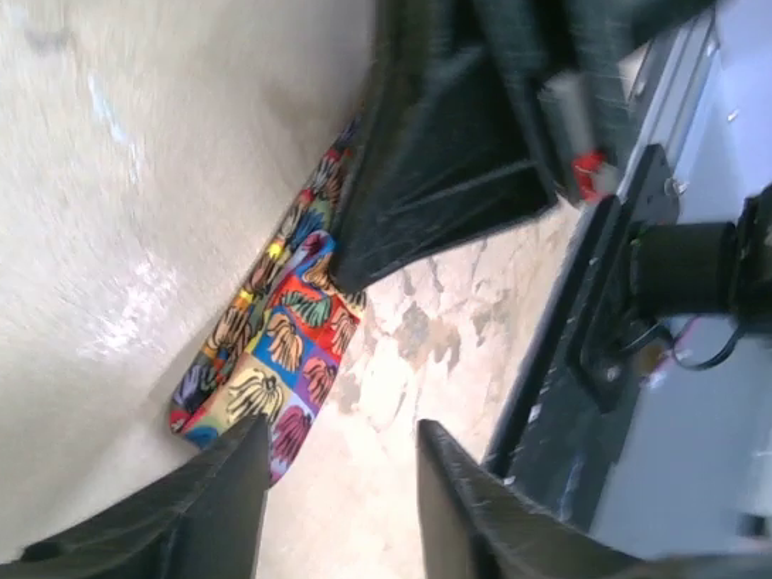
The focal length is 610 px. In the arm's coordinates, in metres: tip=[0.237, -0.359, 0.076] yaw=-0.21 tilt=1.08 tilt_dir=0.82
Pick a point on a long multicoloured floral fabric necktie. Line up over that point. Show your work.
Long multicoloured floral fabric necktie: pixel (265, 364)
Where the gripper would land: (209, 406)
Offset right in the picture ≈ 0.007 m
Offset up in the picture ≈ 0.014 m
Picture right, in the arm's axes = (cos(yaw), sin(yaw)) = (cos(-0.21), sin(-0.21)) = (0.978, -0.208)
Picture up, in the arm's axes = (-sin(yaw), cos(yaw)) = (0.208, 0.978)
Move = offset right · picture right + offset up · picture up = 0.007 · (0.978, -0.208) + 0.014 · (0.208, 0.978) = (0.010, 0.012) m
New position = tip + move = (0.237, -0.359) + (0.010, 0.012) = (0.247, -0.347) m
Distance to move = √(0.010² + 0.012²) = 0.016 m
Lined up before the move (within 0.02 m)? 0.016 < 0.02, so yes
